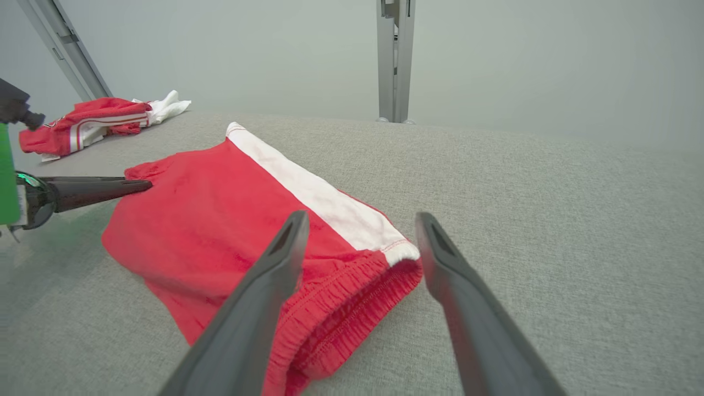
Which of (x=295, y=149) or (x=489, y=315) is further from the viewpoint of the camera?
(x=295, y=149)

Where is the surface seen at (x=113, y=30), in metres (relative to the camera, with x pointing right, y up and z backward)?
(-0.725, 0.504, -0.786)

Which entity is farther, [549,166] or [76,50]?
[76,50]

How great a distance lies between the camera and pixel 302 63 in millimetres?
691

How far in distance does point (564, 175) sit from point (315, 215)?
26.4 centimetres

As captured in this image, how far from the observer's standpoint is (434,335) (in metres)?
0.172

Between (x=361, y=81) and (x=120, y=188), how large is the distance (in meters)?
0.557

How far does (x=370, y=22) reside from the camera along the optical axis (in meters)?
0.591

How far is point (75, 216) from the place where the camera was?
292 millimetres

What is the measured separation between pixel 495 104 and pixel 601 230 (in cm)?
47.7

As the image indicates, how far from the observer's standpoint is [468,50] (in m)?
0.568

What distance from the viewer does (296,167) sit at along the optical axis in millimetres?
285

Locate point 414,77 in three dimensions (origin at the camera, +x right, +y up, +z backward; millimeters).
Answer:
(149, 279, -634)

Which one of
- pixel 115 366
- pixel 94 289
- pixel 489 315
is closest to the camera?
pixel 489 315

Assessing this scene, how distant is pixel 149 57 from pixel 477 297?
42.76 inches

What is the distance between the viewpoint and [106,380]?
6.78 inches

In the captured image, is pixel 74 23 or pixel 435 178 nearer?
pixel 435 178

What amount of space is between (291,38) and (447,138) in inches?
20.16

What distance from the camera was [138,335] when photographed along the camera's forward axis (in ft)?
0.625

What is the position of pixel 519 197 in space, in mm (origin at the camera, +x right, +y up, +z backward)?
(161, -2, -258)

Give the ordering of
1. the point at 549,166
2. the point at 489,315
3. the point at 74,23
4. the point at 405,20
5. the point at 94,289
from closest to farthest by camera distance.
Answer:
the point at 489,315 → the point at 94,289 → the point at 549,166 → the point at 405,20 → the point at 74,23

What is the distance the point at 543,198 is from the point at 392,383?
21.6 cm

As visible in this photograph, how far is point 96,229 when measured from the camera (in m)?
0.273
